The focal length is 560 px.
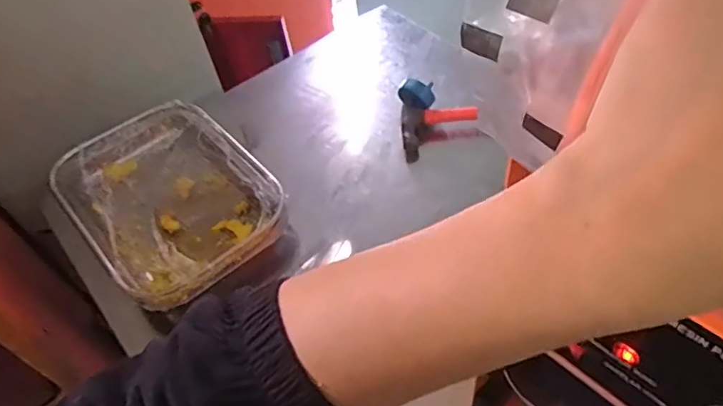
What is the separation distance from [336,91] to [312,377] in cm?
138.3

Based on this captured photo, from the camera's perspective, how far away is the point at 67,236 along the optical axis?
1.04m

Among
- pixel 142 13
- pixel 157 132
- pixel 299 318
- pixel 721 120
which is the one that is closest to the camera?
pixel 721 120

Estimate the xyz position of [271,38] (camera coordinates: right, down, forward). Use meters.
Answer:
(-0.219, -0.410, 1.381)

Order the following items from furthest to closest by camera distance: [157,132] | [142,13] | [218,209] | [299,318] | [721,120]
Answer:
[142,13] > [157,132] > [218,209] > [299,318] > [721,120]

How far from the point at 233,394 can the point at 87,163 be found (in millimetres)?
714

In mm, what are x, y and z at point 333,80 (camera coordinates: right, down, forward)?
(-72, -330, 1492)

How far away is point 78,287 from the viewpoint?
949mm

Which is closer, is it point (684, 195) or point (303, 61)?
point (684, 195)

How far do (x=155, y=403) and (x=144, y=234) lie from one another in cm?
59.2

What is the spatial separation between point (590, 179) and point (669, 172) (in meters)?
0.02

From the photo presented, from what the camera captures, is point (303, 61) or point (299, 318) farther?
point (303, 61)

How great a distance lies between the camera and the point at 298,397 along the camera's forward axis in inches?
7.36

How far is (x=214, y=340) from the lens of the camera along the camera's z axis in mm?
205

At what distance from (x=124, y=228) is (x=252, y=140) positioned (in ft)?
0.97

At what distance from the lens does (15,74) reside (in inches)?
32.28

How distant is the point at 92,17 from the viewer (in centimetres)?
86.2

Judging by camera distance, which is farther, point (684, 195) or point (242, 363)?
point (242, 363)

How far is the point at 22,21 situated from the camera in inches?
28.91

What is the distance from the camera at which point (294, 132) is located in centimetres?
91.9

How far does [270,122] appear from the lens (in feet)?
3.29

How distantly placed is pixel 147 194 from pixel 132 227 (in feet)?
0.16

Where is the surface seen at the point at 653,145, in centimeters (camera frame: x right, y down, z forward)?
(7.0, -1.4, 12.8)
